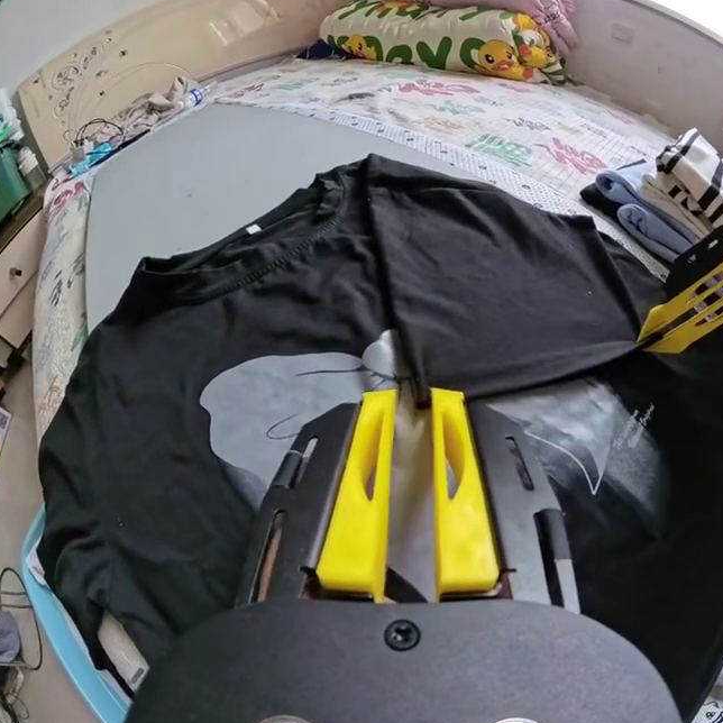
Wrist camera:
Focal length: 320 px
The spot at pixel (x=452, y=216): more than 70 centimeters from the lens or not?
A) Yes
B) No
B
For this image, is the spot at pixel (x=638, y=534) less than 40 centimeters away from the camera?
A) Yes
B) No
A
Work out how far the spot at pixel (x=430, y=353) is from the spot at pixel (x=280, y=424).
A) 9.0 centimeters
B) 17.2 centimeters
B
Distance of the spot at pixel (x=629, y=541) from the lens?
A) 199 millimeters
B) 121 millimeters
A
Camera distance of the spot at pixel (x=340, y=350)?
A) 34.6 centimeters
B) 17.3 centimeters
A
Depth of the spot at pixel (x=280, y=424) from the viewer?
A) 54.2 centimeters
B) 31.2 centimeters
B
